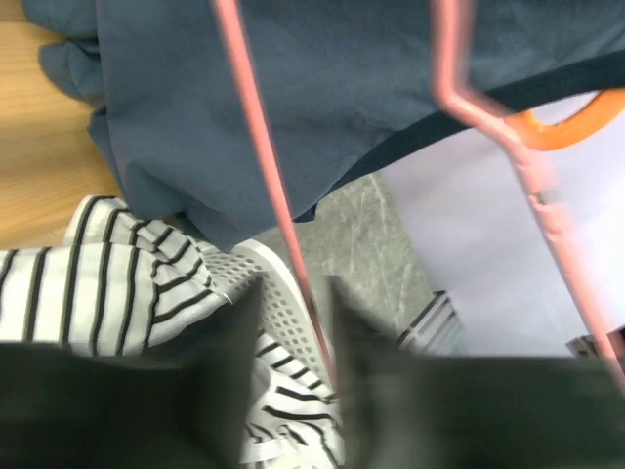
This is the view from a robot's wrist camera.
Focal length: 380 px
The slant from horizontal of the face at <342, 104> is 86°.
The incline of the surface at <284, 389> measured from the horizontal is 25°.
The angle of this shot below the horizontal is 44°.
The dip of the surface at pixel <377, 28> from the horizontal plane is 85°.
